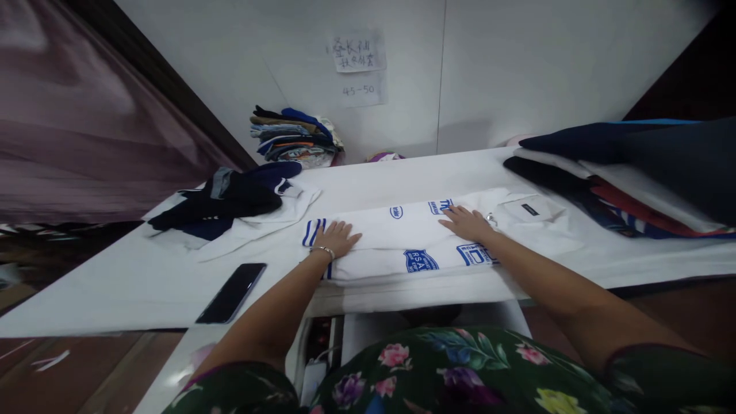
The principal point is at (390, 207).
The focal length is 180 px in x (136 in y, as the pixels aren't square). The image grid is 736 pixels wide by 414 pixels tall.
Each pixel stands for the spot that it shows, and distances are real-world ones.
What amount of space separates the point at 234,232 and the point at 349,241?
40.4 cm

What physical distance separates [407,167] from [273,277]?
26.50 inches

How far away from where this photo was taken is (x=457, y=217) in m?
0.499

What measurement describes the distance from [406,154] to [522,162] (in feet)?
3.429

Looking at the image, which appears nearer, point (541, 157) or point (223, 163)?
point (541, 157)

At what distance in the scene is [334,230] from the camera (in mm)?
510

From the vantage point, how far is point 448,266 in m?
0.384

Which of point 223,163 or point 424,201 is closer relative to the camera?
point 424,201

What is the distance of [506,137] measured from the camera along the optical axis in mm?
1459

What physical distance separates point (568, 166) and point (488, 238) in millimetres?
392

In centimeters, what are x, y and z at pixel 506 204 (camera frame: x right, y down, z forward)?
(34.9, -1.3, 53.7)

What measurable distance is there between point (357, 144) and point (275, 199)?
43.33 inches

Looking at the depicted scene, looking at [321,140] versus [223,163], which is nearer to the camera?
[321,140]

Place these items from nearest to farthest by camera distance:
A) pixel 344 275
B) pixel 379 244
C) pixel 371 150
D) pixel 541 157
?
1. pixel 344 275
2. pixel 379 244
3. pixel 541 157
4. pixel 371 150

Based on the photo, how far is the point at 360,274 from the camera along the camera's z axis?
38.5 cm

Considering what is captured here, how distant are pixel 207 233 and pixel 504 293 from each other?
0.842m

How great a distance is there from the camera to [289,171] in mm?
846

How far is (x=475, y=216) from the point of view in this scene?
0.495 meters

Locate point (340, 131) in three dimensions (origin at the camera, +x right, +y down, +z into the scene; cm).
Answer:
(-38.4, -76.9, 136.8)

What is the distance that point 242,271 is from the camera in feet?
1.529

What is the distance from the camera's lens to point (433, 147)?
1.554 metres

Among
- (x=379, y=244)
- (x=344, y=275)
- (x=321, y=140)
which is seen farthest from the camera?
(x=321, y=140)

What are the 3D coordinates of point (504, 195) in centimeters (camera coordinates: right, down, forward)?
(34.8, -4.8, 54.3)
